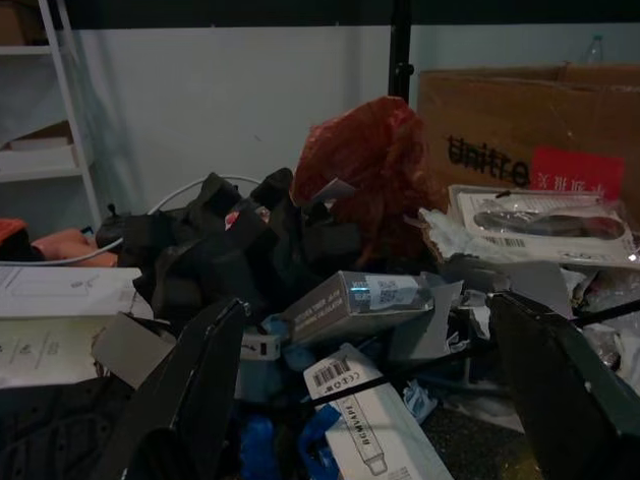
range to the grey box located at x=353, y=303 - 21 cm.
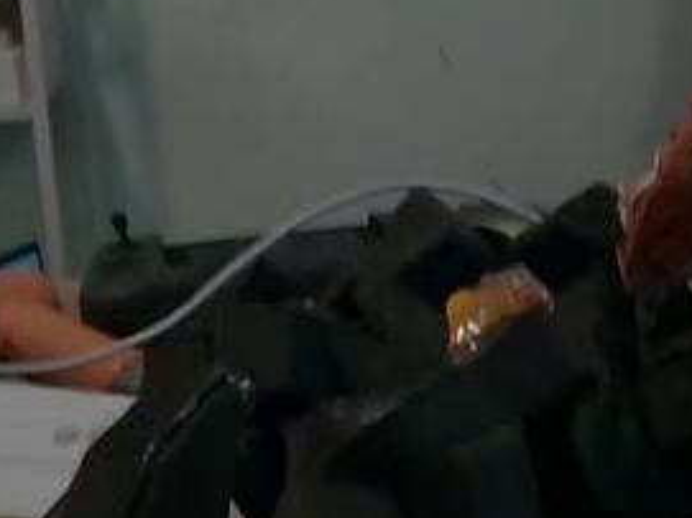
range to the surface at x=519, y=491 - 21 cm.
